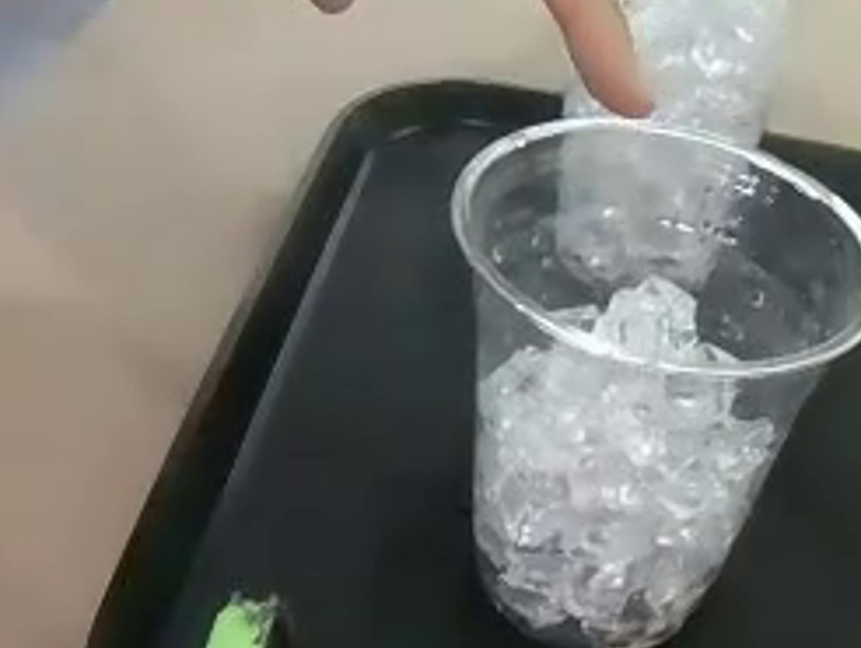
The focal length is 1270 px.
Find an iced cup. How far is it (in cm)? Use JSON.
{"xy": [652, 373], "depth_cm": 22.8}
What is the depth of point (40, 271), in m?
0.38
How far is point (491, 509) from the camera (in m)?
0.28
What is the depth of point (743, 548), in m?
0.34
